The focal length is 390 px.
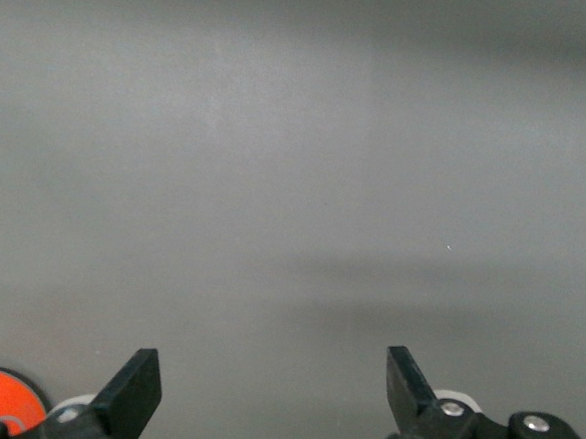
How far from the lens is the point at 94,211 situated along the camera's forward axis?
55.6 centimetres

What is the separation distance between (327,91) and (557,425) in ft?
1.611

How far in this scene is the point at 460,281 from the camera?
0.570 meters

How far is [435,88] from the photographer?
1.733 feet

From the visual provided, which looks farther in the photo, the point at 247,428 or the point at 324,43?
the point at 247,428

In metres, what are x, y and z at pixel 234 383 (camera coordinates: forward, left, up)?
(0.597, 0.091, -0.254)

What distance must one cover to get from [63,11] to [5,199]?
0.886 feet

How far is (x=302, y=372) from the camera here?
1.950ft

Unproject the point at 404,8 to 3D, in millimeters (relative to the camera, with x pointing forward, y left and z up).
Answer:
(513, -148, 279)

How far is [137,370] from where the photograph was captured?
0.434 ft

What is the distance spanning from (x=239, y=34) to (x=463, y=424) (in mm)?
529

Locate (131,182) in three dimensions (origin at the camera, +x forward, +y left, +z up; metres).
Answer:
(0.550, 0.227, 0.051)

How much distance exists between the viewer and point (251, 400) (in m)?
0.602

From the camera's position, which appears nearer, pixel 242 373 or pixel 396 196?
pixel 396 196

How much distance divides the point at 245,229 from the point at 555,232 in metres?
0.452

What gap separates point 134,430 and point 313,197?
44.5 centimetres

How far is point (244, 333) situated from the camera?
58.4 centimetres

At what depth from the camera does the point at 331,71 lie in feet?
1.725

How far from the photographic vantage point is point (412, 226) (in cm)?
55.8

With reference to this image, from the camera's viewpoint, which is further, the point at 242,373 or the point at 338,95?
the point at 242,373

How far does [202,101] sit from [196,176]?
0.103 m
